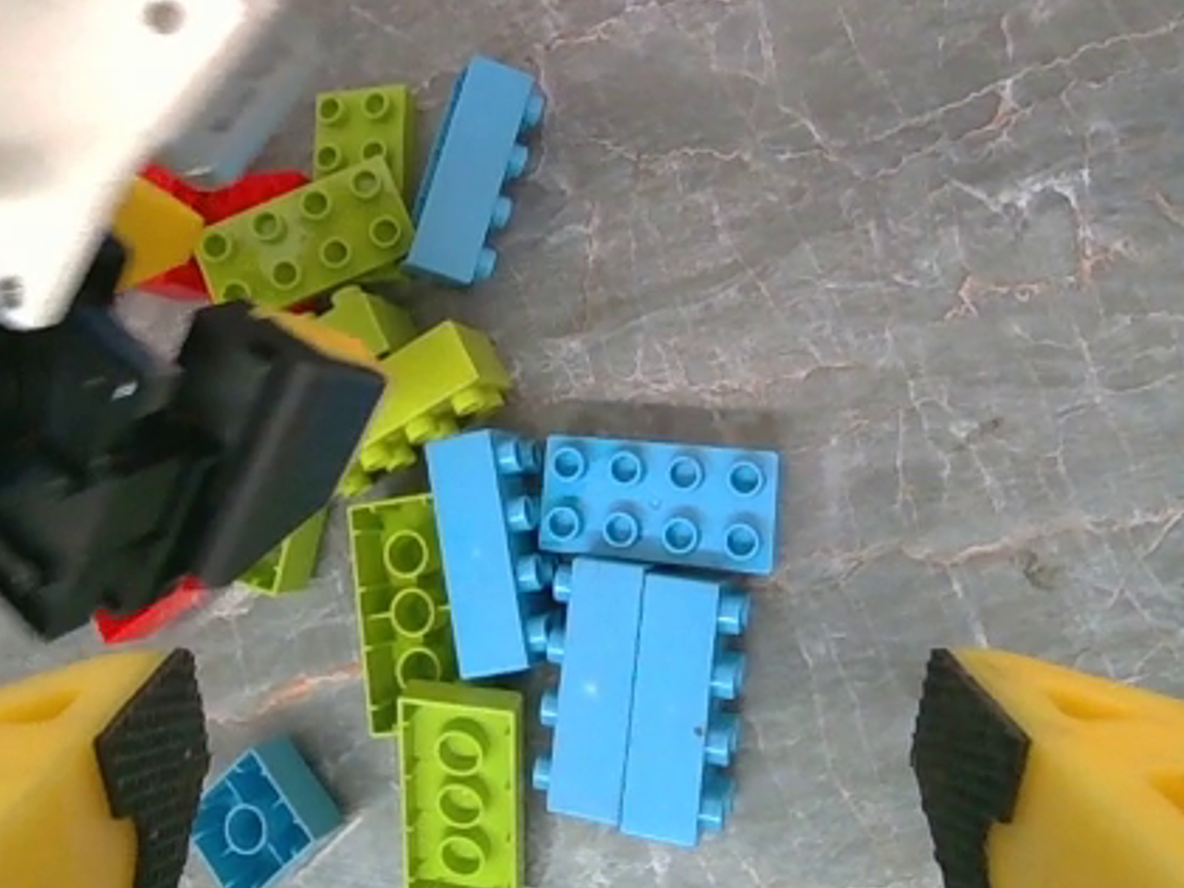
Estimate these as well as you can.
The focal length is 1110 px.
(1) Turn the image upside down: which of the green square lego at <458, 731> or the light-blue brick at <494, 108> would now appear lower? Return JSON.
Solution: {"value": "the light-blue brick"}
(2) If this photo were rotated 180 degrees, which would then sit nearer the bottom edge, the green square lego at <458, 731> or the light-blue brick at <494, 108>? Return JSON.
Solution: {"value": "the light-blue brick"}
